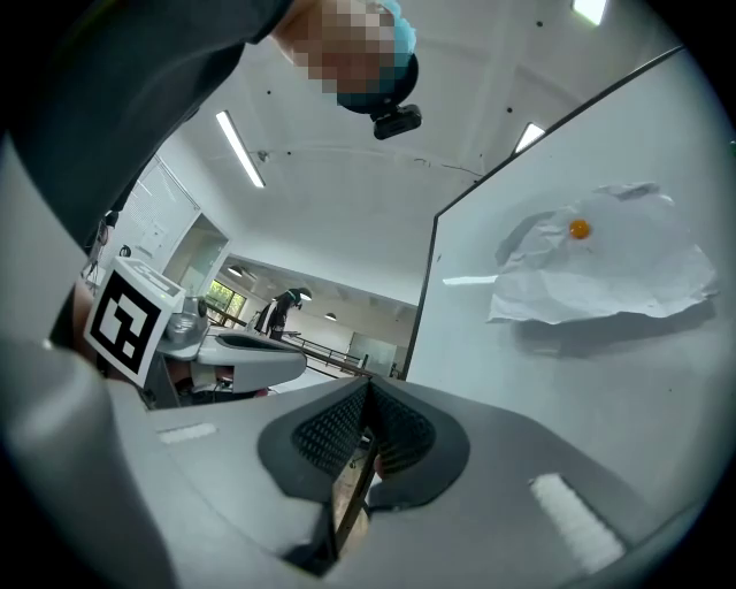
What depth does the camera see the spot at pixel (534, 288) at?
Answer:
18.9 cm
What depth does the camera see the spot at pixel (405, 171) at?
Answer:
217.1 cm
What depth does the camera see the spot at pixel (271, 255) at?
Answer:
306.8 cm
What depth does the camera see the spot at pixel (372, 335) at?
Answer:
505.6 cm
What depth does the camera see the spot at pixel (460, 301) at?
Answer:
33.2 cm
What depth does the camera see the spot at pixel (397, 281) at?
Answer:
292.3 cm
